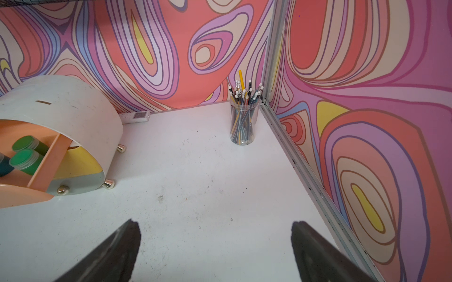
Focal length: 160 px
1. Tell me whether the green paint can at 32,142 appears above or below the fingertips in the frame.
above
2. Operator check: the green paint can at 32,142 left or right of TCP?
left
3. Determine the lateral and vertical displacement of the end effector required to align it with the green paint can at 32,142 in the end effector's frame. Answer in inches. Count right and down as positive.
[-13.8, 1.8]
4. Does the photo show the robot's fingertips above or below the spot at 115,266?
above
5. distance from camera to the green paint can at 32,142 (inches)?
11.6
